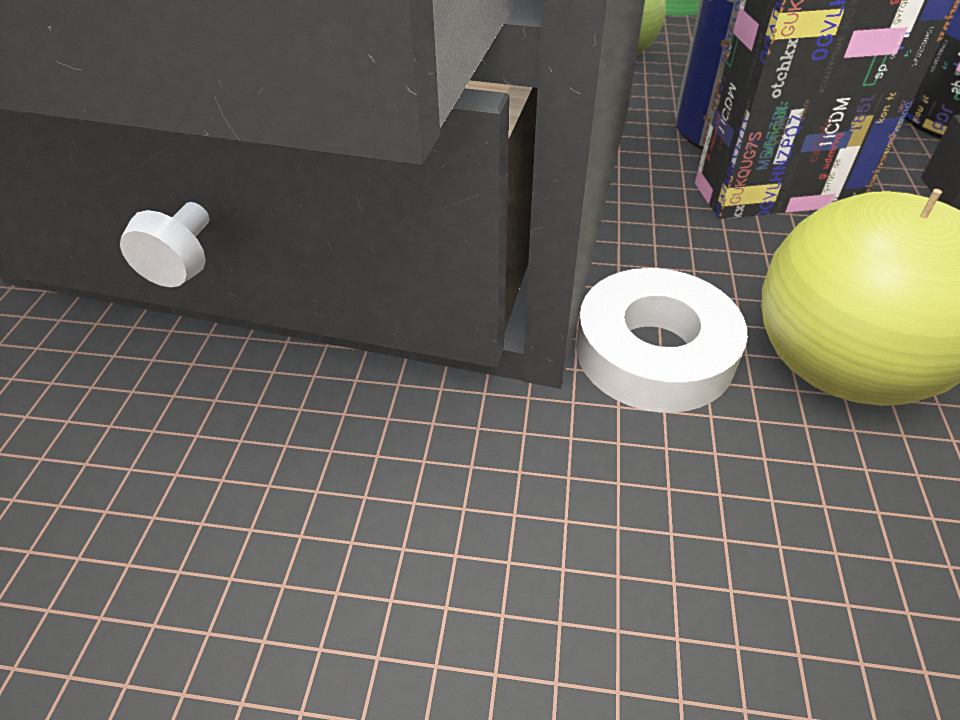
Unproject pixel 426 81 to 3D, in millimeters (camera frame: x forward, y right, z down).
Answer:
(126, -10, -52)

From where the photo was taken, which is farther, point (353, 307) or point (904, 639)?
point (353, 307)

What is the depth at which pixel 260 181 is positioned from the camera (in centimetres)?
23.1

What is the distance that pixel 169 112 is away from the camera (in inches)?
5.46

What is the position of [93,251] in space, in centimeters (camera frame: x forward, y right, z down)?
(28.1, -16.1, -4.5)

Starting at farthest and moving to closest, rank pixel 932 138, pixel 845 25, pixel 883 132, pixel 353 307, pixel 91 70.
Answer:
pixel 932 138, pixel 883 132, pixel 845 25, pixel 353 307, pixel 91 70

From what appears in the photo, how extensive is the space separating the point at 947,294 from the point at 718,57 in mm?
210

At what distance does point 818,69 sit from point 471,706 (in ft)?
0.996

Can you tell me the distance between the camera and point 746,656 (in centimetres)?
21.0

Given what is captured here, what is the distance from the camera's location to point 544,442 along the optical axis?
26.6cm

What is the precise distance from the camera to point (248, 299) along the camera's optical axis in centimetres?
27.8

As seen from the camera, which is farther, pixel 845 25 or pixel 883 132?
pixel 883 132

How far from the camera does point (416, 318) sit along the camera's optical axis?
260 mm

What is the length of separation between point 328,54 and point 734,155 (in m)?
0.273

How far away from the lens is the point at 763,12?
0.300 m

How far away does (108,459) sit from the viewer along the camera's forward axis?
0.862ft

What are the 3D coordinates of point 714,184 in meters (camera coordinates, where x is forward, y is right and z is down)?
(0.365, 0.126, -0.095)

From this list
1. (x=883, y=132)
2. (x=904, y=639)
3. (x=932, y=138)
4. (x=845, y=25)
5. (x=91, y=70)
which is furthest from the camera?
(x=932, y=138)

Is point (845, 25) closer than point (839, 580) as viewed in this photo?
No

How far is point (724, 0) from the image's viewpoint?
355 millimetres

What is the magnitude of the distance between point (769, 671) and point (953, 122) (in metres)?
0.318

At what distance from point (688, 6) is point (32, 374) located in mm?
539

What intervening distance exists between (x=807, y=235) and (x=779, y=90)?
10.1 centimetres
